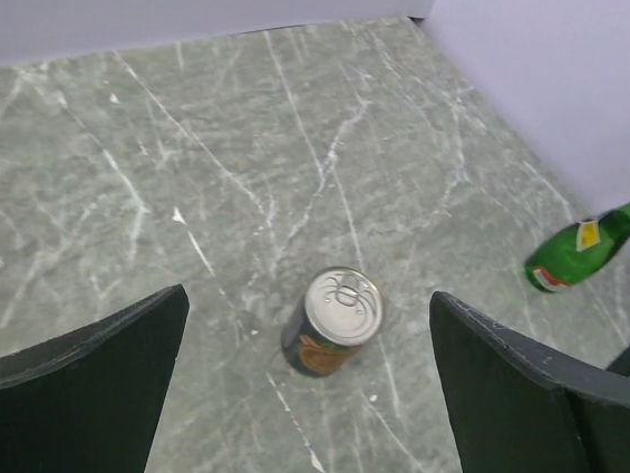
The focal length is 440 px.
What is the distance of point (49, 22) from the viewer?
1.809 ft

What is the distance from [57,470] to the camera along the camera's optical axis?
0.080 m

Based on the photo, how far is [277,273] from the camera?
49.9 cm

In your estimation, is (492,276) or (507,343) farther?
(492,276)

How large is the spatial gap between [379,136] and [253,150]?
0.660 ft

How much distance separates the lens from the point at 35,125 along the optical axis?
20.38 inches

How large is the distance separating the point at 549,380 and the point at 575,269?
0.547m

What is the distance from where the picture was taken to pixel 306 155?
1.989ft

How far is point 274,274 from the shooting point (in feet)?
1.631

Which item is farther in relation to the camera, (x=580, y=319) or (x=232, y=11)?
(x=232, y=11)

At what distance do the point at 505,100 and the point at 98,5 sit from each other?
688mm

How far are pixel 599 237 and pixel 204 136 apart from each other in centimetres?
50.4

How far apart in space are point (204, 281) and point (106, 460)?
38.1 centimetres

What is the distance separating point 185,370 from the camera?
41.8cm

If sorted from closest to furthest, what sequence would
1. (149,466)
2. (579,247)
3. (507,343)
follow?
1. (507,343)
2. (149,466)
3. (579,247)

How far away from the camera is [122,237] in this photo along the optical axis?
0.473 metres

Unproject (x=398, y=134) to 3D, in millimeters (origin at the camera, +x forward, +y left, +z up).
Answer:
(681, -130, 159)

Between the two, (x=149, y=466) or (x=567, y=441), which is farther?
(x=149, y=466)

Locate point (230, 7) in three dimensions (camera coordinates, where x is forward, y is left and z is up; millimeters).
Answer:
(672, 129, 349)

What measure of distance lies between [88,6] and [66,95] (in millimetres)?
118

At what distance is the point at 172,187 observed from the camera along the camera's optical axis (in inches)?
20.56

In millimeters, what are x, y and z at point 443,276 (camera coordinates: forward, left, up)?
(559, -165, -51)

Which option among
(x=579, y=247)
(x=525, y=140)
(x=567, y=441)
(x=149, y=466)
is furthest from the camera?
(x=525, y=140)
